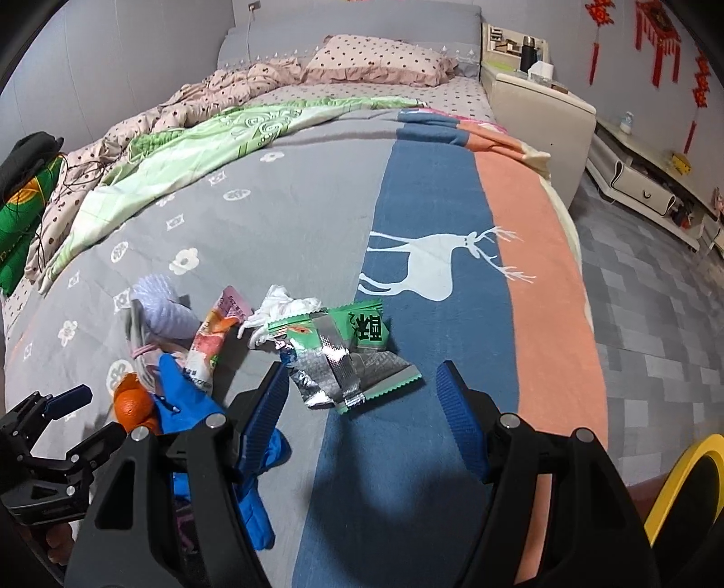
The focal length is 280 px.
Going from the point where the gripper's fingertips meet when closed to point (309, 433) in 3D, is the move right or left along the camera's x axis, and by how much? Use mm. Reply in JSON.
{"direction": "left", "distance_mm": 37}

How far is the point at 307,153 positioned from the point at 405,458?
1.558ft

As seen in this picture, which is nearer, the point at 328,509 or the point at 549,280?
the point at 328,509

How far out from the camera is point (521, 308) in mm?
206

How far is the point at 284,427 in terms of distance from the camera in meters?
0.169

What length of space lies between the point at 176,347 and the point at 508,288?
29.6 centimetres

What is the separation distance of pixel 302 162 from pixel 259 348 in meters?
0.335

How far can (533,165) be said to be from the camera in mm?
361

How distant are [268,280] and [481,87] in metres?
1.453

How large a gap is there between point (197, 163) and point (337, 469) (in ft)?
2.026

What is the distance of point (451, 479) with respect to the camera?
136 millimetres

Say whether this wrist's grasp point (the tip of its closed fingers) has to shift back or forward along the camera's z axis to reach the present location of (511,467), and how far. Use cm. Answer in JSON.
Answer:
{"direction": "back", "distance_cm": 7.9}

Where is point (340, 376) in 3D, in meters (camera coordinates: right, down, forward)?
(-0.013, 0.047, 0.152)

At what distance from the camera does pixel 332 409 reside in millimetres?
175

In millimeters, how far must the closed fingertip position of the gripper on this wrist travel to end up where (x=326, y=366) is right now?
30

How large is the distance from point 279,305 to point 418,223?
166mm

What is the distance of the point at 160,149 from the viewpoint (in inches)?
22.17

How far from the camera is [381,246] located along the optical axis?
267 mm

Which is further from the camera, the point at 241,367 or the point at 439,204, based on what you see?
the point at 439,204

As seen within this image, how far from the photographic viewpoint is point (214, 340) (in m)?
0.188

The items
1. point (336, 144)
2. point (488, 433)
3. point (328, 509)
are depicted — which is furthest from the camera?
point (336, 144)

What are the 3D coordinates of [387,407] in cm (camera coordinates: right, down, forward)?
(1.5, 7.4, 17.1)

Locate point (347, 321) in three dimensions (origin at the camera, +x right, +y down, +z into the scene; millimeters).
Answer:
(-9, 16, 164)

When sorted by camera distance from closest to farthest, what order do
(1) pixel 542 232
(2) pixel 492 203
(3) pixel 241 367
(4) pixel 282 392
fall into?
(4) pixel 282 392 → (3) pixel 241 367 → (1) pixel 542 232 → (2) pixel 492 203

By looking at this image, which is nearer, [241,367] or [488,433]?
[488,433]

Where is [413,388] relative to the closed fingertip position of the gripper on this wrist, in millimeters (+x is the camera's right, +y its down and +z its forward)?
(33, 27, 48)

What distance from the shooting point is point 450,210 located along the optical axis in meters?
0.290
